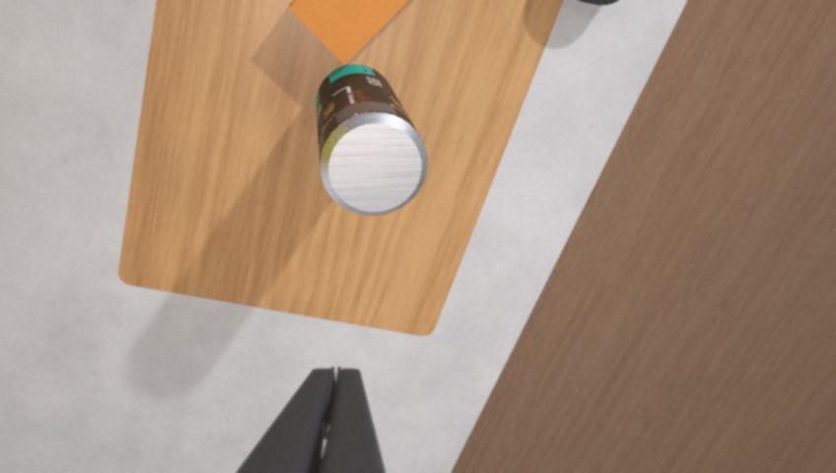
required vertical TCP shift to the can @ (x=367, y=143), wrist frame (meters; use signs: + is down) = -0.006
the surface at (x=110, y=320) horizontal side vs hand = left
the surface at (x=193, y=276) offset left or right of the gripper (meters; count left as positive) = +0.143
